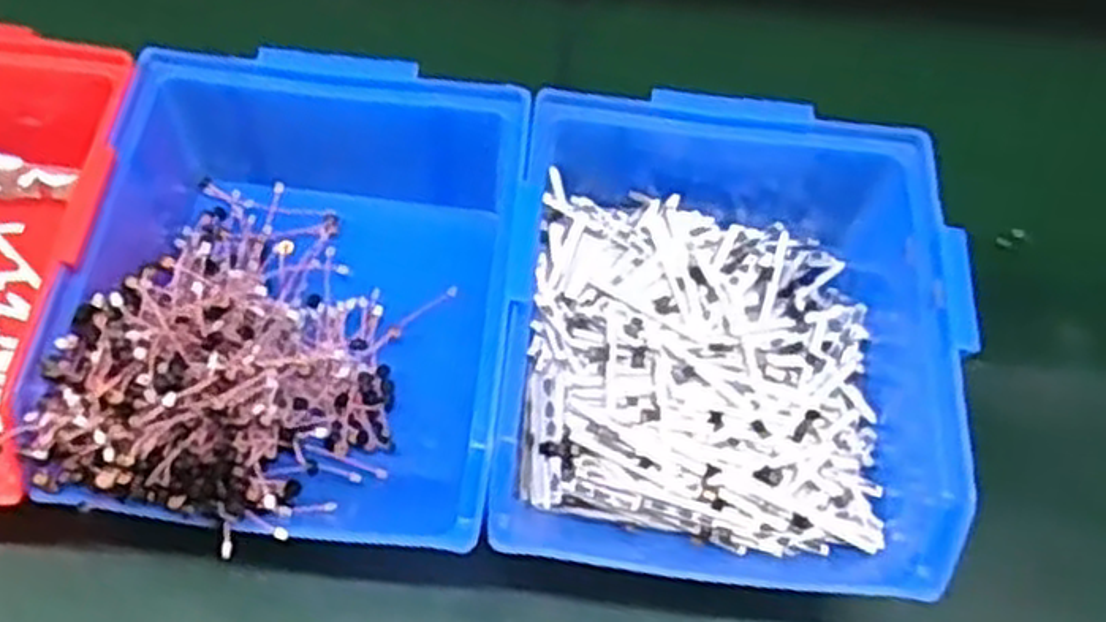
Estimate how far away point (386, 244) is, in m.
0.295
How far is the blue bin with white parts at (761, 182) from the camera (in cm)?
33.9
